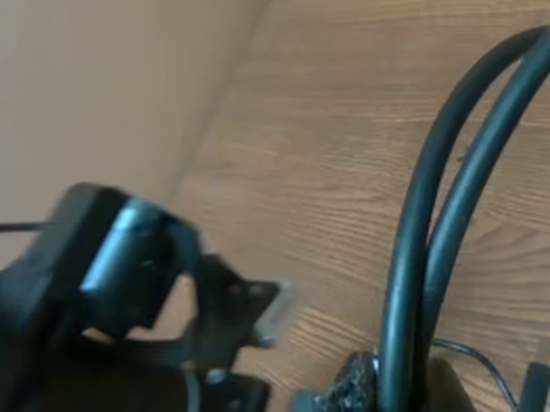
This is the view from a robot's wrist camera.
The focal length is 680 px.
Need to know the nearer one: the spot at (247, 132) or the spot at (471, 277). the spot at (471, 277)
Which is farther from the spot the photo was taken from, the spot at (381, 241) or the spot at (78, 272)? the spot at (381, 241)
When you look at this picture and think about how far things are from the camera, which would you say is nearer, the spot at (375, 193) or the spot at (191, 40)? the spot at (375, 193)
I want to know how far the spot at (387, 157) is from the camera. approx. 0.672 m
